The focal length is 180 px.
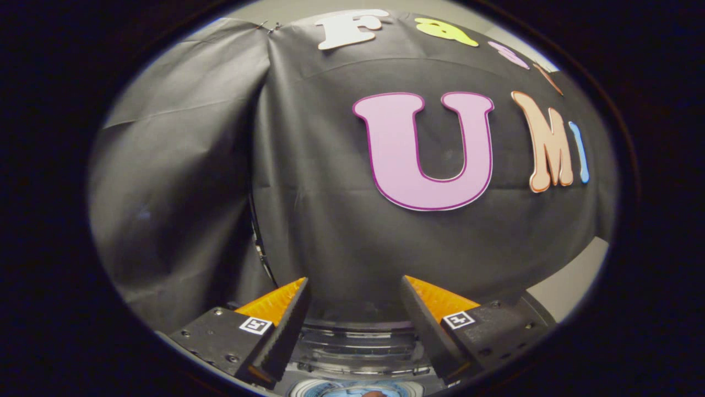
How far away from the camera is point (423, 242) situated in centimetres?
37.0

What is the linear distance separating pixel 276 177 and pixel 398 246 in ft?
1.024

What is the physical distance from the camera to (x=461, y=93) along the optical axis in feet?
0.895

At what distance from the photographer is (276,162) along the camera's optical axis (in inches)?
13.63

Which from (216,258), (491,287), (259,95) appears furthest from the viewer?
(491,287)

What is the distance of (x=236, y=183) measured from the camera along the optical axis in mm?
322

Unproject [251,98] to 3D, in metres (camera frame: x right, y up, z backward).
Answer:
(-0.243, 0.285, -0.293)

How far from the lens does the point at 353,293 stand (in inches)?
16.53

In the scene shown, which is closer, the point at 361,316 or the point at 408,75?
the point at 408,75

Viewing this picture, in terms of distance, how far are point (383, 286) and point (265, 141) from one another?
0.476 metres

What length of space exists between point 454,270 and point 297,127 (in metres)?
0.541

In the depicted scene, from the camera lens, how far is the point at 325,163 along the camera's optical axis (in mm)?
385

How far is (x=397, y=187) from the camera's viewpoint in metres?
0.362

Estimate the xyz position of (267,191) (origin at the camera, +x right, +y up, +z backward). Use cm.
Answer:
(-18.6, 3.5, -34.5)

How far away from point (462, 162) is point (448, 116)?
0.120 metres

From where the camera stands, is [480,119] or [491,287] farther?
[491,287]

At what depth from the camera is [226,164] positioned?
284mm
